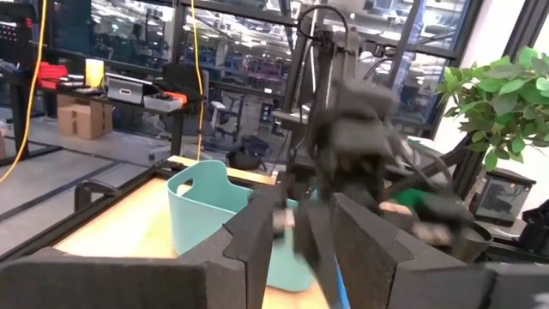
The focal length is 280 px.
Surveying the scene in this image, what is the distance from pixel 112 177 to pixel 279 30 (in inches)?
92.84

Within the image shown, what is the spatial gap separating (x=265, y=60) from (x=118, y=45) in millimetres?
1782

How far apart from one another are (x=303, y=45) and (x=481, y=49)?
8.696 feet

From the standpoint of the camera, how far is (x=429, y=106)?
3.281 meters

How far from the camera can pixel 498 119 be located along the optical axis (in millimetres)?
451

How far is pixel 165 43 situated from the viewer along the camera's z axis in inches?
129.15

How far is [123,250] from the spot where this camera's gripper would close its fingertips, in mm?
430

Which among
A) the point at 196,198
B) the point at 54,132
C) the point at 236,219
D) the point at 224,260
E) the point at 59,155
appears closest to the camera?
the point at 224,260

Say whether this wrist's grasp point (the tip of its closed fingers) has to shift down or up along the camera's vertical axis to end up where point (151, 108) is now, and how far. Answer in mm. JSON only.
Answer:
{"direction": "up", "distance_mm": 339}

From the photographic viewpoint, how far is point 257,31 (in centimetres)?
325.4

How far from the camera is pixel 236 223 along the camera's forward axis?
0.077 m

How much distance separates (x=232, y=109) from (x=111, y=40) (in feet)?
5.473

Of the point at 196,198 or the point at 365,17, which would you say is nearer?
the point at 196,198

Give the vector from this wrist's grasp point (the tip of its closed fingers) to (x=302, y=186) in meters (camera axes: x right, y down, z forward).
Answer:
(0.051, 0.051, 0.561)

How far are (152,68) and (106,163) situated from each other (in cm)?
136.1

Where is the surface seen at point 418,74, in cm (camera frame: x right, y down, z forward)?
(165.5, -97.6, 323.2)

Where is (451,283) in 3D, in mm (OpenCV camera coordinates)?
(26, 19, 41)

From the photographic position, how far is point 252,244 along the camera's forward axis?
0.066 metres

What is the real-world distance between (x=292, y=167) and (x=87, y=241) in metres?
0.422

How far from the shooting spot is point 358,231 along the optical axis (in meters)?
0.075

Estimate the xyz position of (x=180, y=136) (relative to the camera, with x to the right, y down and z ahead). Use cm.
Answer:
(-75.9, -16.9, 218.1)

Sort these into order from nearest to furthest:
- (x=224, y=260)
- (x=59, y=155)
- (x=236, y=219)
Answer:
1. (x=224, y=260)
2. (x=236, y=219)
3. (x=59, y=155)

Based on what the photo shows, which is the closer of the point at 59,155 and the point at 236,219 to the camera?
the point at 236,219

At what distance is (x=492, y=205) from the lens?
2844 millimetres

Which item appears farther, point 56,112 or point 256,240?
point 56,112

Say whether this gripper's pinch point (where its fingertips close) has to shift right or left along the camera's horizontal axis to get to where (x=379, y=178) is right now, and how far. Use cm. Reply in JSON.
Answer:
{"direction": "right", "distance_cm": 8.3}

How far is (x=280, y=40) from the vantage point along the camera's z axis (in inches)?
128.56
